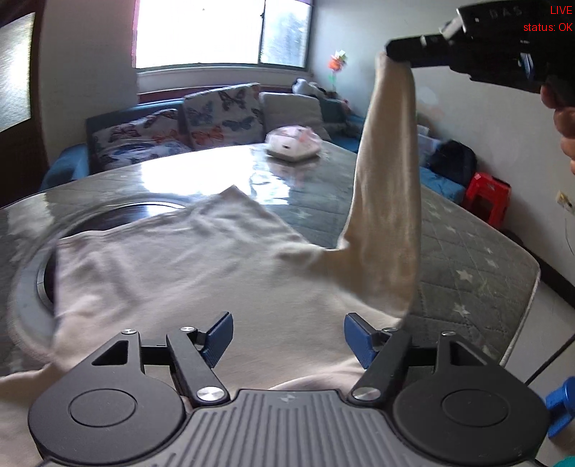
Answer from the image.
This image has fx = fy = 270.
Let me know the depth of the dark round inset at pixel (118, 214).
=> 13.5 in
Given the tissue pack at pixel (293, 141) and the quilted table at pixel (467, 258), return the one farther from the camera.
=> the tissue pack
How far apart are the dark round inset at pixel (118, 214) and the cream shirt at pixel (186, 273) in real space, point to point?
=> 7.7 in
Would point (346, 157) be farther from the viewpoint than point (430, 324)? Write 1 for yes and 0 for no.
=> 1
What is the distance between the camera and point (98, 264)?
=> 9.7 in
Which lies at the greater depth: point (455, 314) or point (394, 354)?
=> point (455, 314)
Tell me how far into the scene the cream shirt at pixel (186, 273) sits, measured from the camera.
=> 10.0 in
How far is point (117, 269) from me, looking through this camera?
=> 9.7 in
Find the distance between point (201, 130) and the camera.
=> 65.8 in
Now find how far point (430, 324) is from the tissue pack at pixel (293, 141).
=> 18.4 in
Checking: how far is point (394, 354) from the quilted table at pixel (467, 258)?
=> 12.8 in
